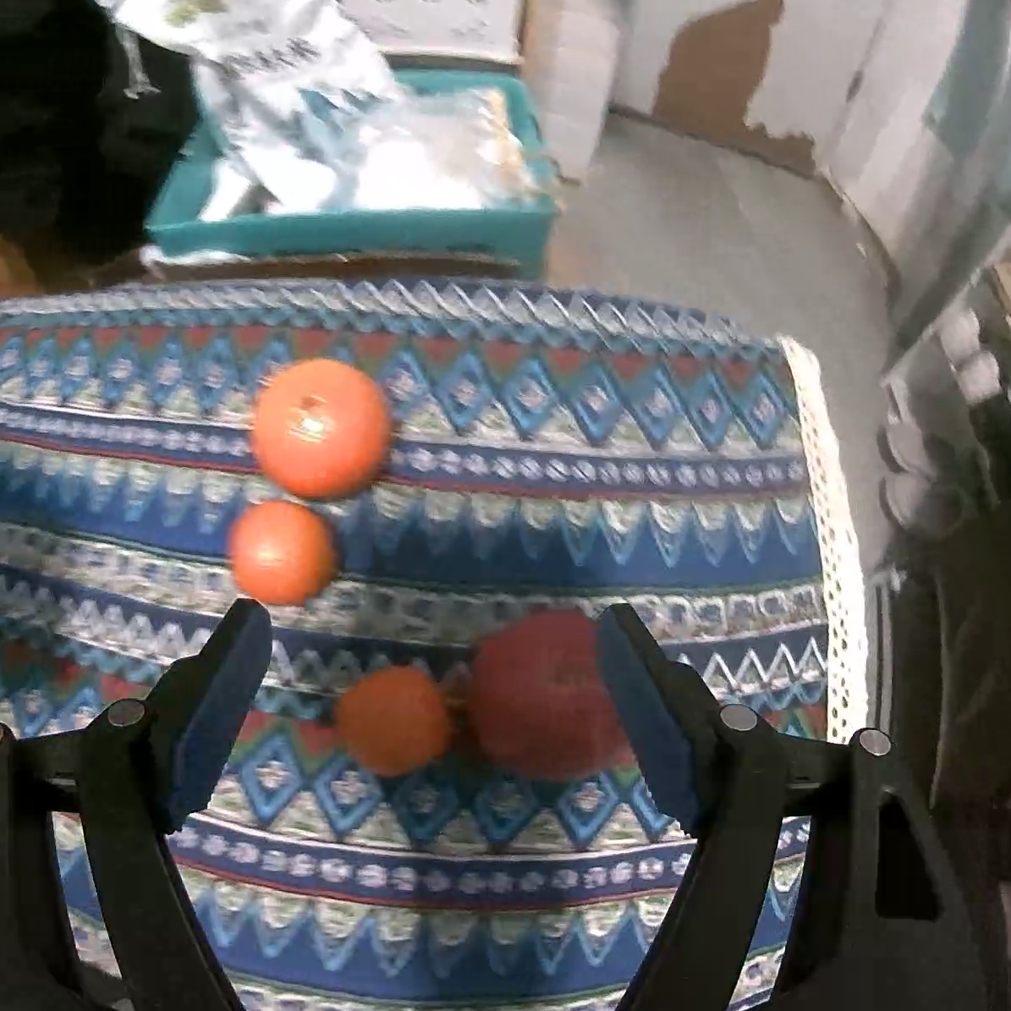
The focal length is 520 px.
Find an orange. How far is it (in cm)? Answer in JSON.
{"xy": [324, 427], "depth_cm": 22.3}
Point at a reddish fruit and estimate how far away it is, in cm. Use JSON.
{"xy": [540, 710], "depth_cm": 17.1}
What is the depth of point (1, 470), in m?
0.25
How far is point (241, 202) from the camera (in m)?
0.43
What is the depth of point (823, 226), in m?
0.99
